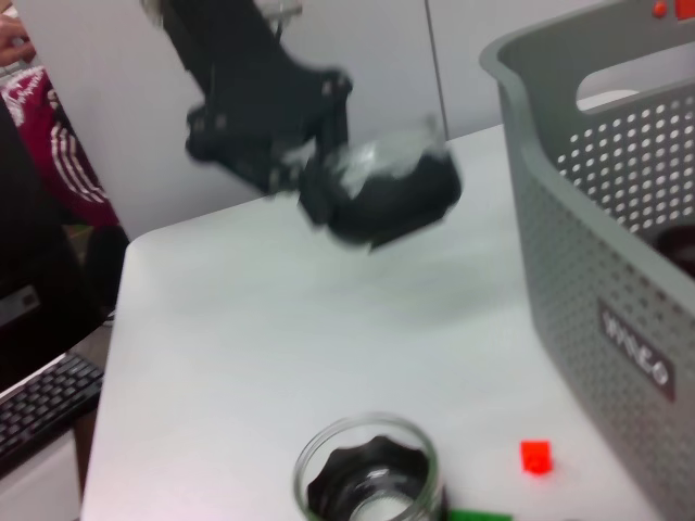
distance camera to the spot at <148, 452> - 17.8 inches
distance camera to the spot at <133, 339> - 22.5 inches
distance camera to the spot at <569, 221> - 12.1 inches
